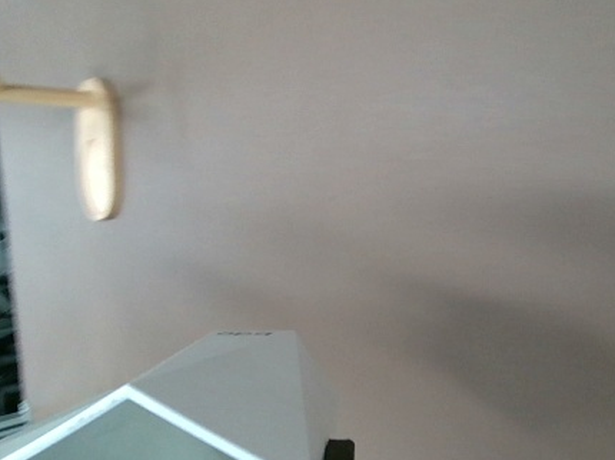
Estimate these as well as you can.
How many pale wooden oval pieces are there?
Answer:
There is one pale wooden oval piece.
Depth ordering question: the point at <13, 175> in front of the spot at <183, 452> relative to the camera?
Answer:
Nope
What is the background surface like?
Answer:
A plain, greyish-beige flat surface
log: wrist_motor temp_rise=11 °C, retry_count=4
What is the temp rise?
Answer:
11 °C
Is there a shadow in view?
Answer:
Yes, there is a soft shadow on the plain surface.
